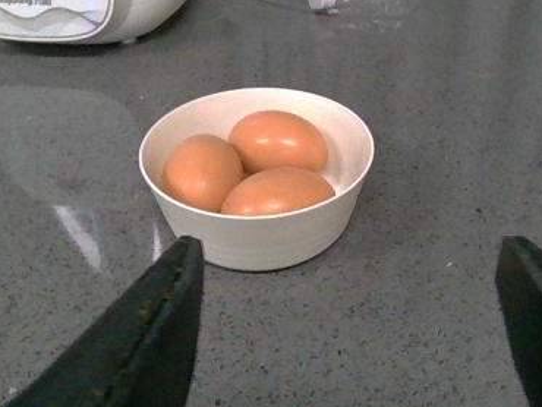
How far forward, along the gripper's axis, is the white bowl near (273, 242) from the tips of the jaws (cm)? Return JSON. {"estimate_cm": 12.2}
Relative to where the hand is now, is the white bowl left or right? Return JSON. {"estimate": "left"}
